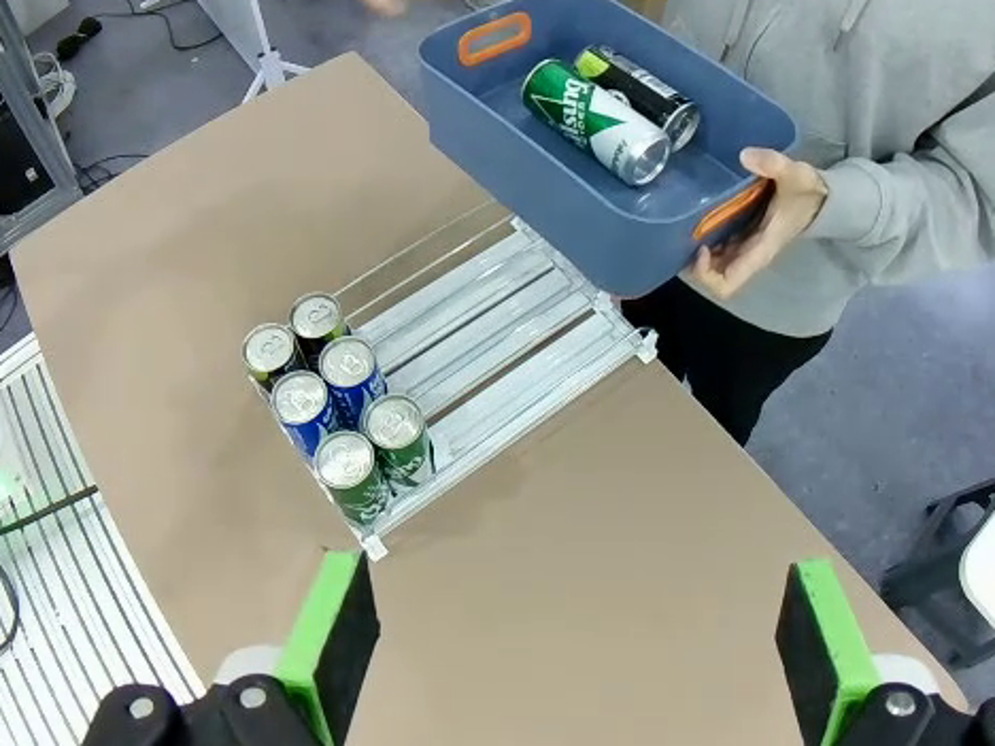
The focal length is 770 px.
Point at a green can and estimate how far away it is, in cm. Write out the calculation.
Location: (600, 124)
Opposite edges: (578, 146), (613, 98)
Size in pixels = √((613 - 578)² + (146 - 98)²) = 59 px
True size ≈ 4.9 cm
Depth = focal length × true size / size in pixels = 770 × 4.9 / 59 = 63.9 cm
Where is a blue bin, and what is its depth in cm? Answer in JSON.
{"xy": [630, 236], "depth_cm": 51.2}
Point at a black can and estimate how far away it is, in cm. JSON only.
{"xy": [630, 81], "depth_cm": 61.1}
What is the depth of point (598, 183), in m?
0.611
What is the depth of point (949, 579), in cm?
144.0
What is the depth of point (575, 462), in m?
0.787
